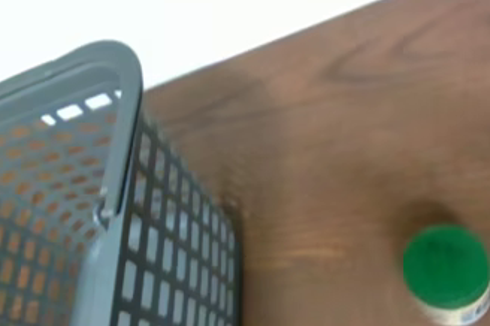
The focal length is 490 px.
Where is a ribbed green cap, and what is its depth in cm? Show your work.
Position in the image: (445, 256)
Endpoints: (442, 226), (451, 308)
Span in the image = sqrt((451 - 442)^2 + (308 - 226)^2) = 82 px
Physical span: about 6.7 cm
Distance = focal length * physical span / span in the image = 490 * 6.7 / 82 = 40.0 cm
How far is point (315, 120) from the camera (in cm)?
60.7
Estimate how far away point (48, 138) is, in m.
0.487
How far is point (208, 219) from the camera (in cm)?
47.9
